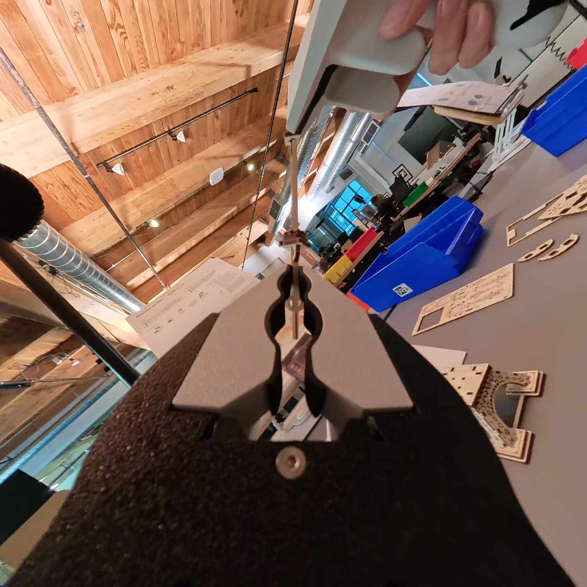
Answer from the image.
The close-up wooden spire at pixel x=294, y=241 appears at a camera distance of 0.13 meters.
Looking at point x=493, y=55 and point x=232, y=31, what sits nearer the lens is point x=232, y=31.
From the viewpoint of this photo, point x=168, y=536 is 0.04 meters away.
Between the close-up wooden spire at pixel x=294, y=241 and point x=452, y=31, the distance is 0.15 meters.
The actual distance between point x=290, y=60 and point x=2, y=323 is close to 5.37 meters.
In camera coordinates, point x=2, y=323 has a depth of 3.29 meters.
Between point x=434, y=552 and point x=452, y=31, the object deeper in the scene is point x=452, y=31.
